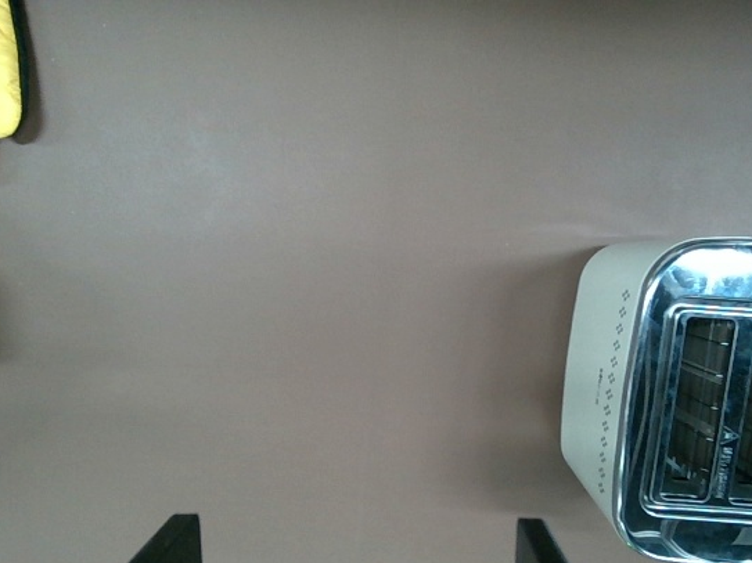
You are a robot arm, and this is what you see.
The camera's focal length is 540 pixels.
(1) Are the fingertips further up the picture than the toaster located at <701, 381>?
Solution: no
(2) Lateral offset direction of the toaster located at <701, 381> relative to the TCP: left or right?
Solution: right
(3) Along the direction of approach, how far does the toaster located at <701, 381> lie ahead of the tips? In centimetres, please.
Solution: 25.4 cm
